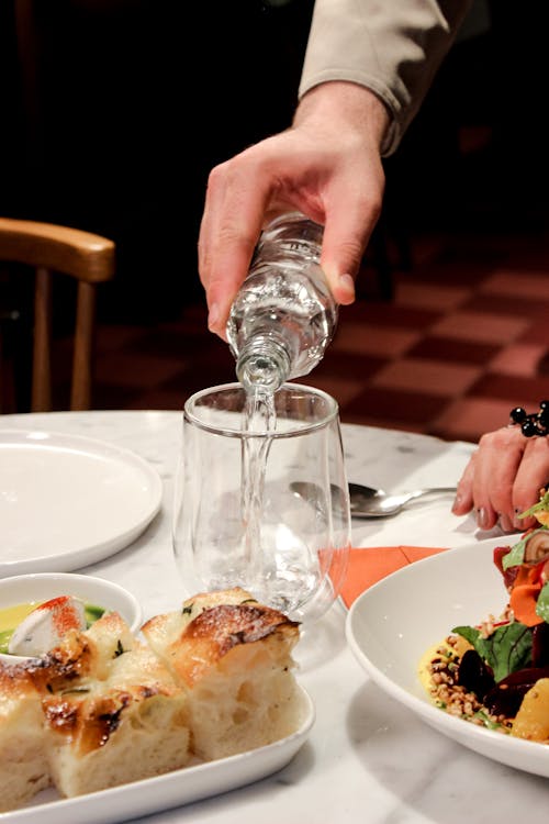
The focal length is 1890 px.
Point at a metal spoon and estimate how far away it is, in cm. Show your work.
Position in the image: (369, 497)
Edges: (292, 490), (452, 492)
Size in the image = √((452 − 292)² + (492 − 490)²) = 160 px
Actual size ≈ 9.5 cm
Distance = focal length × actual size ÷ size in the image = 1890 × 9.5 ÷ 160 = 112.2 cm
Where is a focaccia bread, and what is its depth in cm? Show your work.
Position in the image: (111, 710)
Edges: (91, 626), (124, 782)
Size in the image = √((124 − 91)² + (782 − 626)²) = 159 px
Actual size ≈ 6.9 cm
Distance = focal length × actual size ÷ size in the image = 1890 × 6.9 ÷ 159 = 82.0 cm
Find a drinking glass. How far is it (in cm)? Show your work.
Position in the image: (261, 498)
Edges: (239, 383), (290, 616)
Size in the image = √((290 − 239)² + (616 − 383)²) = 239 px
Actual size ≈ 12.0 cm
Distance = focal length × actual size ÷ size in the image = 1890 × 12.0 ÷ 239 = 94.9 cm
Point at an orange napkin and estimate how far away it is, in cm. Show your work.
Position in the image: (379, 566)
Edges: (342, 588), (445, 547)
Size in the image = √((445 − 342)² + (588 − 547)²) = 111 px
Actual size ≈ 6.1 cm
Distance = focal length × actual size ÷ size in the image = 1890 × 6.1 ÷ 111 = 103.9 cm
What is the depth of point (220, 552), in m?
0.952
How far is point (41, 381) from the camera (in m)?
1.513
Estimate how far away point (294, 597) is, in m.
0.967
